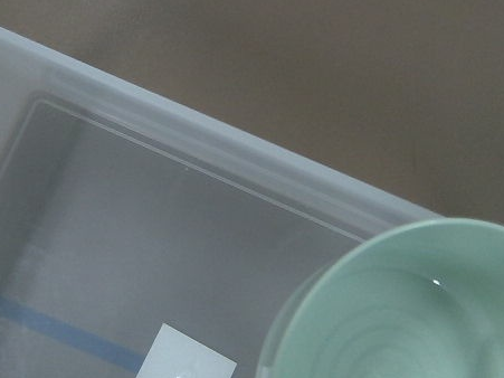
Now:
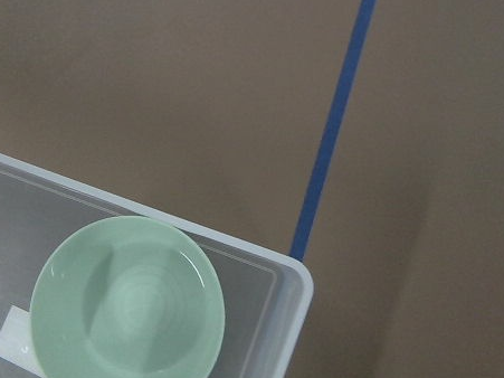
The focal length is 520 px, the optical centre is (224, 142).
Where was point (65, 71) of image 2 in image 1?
[239, 24]
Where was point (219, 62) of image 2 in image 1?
[445, 27]
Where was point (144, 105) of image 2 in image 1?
[345, 76]
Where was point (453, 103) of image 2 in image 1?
out of view
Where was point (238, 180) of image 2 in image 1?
[469, 182]
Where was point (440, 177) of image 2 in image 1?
out of view
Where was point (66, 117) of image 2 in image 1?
[240, 84]
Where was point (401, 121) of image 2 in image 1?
out of view
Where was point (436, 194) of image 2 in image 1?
out of view
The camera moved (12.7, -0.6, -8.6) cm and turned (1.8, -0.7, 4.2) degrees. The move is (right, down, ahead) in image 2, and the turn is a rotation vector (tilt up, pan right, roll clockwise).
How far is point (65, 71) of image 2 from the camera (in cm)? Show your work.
In image 1: (239, 24)
Lens distortion: small
With the camera's turn undone = (239, 24) rotated by (-1.8, 0.7, -4.2) degrees = (237, 40)
Disparity in x = 237 − 65 = 172 px
Pixels from centre = 237 − 224 = 13 px
Depth = (focal length × move right − pixels from centre × move ahead) / disparity = (520 × 12.7 − 13 × (-8.6)) / 172 = (6604 − (-111.8)) / 172 = 6715.8 / 172 = 39.0 cm
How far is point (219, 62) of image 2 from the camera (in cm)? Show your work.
In image 1: (445, 27)
Lens distortion: small
With the camera's turn undone = (445, 27) rotated by (-1.8, 0.7, -4.2) degrees = (443, 27)
Disparity in x = 443 − 219 = 224 px
Pixels from centre = 443 − 224 = 219 px
Depth = (focal length × move right − pixels from centre × move ahead) / disparity = (520 × 12.7 − 219 × (-8.6)) / 224 = (6604 − (-1883.4)) / 224 = 8487.4 / 224 = 37.9 cm
